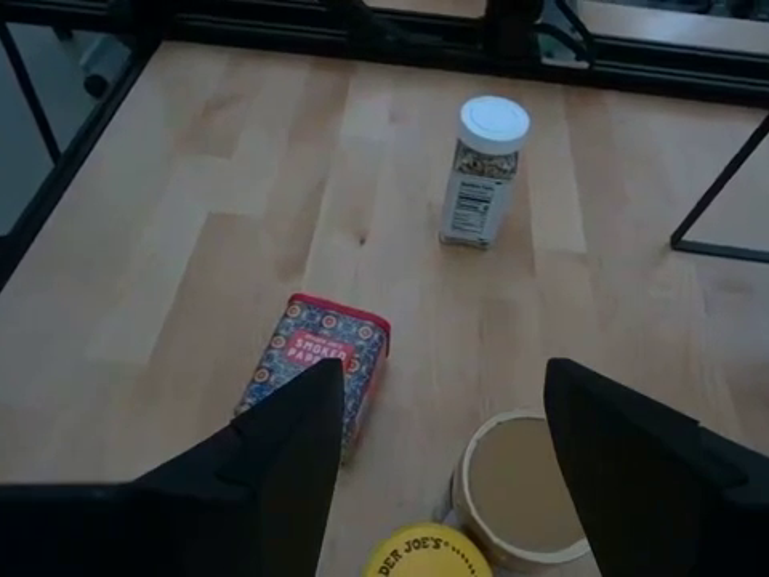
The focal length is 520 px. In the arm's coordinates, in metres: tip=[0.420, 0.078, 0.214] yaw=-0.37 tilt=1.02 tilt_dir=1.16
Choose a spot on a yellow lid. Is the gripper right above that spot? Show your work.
Yellow lid: at (428, 550)
Going straight down, the gripper lands at: (387, 570)
Error right in the picture ≈ 0.008 m
Error up in the picture ≈ -0.012 m (measured in the arm's xy plane; from this camera angle, the point appears above the landing spot)
Picture right, in the arm's axes = (cos(yaw), sin(yaw)) = (cos(-0.37), sin(-0.37)) = (0.932, -0.362)
Picture up, in the arm's axes = (-sin(yaw), cos(yaw)) = (0.362, 0.932)
Move = error right * picture right + error up * picture up = 0.008 * (0.932, -0.362) + (-0.012) * (0.362, 0.932) = (0.003, -0.014) m
New position = tip + move = (0.420, 0.078) + (0.003, -0.014) = (0.423, 0.064) m
Length of the move = sqrt(0.003^2 + (-0.014)^2) = 0.014 m
Lined up (within 0.02 m)? 0.014 < 0.02, so yes
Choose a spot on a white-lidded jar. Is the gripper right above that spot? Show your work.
White-lidded jar: at (492, 117)
Going straight down, the gripper lands at: (387, 570)
Error right in the picture ≈ 0.057 m
Error up in the picture ≈ 0.238 m
Picture right, in the arm's axes = (cos(yaw), sin(yaw)) = (cos(-0.37), sin(-0.37)) = (0.932, -0.362)
Picture up, in the arm's axes = (-sin(yaw), cos(yaw)) = (0.362, 0.932)
Move = error right * picture right + error up * picture up = 0.057 * (0.932, -0.362) + 0.238 * (0.362, 0.932) = (0.139, 0.201) m
New position = tip + move = (0.420, 0.078) + (0.139, 0.201) = (0.559, 0.279) m
Length of the move = sqrt(0.139^2 + 0.201^2) = 0.244 m
Lined up (within 0.02 m)? 0.244 >= 0.02, so no
